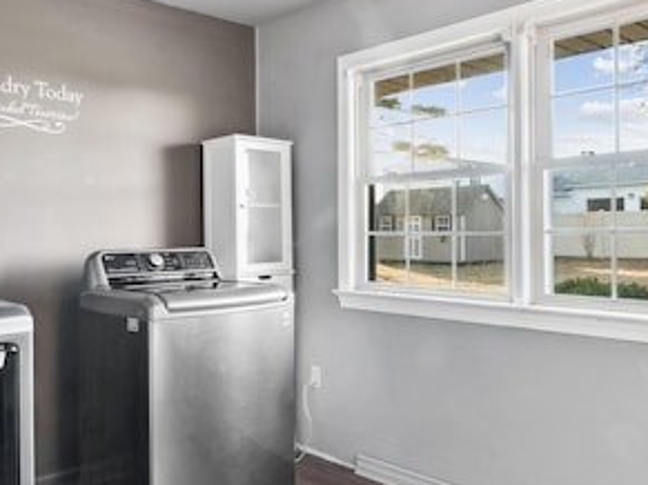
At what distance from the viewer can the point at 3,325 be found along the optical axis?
2062 mm

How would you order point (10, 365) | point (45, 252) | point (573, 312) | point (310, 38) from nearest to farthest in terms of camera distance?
point (10, 365) → point (573, 312) → point (45, 252) → point (310, 38)

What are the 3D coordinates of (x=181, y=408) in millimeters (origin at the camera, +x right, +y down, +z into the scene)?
(-529, 614, 2414)

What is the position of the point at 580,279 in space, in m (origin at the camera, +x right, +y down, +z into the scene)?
(1.00, 0.14, 2.59)

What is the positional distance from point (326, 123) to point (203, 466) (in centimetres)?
186

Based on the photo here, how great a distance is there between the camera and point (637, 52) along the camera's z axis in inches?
95.7

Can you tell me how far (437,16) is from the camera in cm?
296

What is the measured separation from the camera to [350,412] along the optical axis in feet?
11.1

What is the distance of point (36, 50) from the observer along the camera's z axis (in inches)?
117

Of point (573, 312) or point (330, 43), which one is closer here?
point (573, 312)

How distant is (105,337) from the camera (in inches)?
102

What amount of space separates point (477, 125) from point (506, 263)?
2.07 feet

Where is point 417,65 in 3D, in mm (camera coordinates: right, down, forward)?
(445, -849, 3148)

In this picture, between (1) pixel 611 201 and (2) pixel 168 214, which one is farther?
(2) pixel 168 214

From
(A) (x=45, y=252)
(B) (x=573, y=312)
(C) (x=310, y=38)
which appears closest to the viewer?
(B) (x=573, y=312)

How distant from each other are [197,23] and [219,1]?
9.4 inches

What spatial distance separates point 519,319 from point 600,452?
566mm

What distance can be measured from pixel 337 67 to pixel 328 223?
814 millimetres

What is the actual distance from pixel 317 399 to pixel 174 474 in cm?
126

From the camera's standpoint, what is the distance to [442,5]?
9.65 feet

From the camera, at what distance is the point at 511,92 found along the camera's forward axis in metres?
2.72

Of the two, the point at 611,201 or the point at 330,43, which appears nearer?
the point at 611,201

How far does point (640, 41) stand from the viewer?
2.43 metres
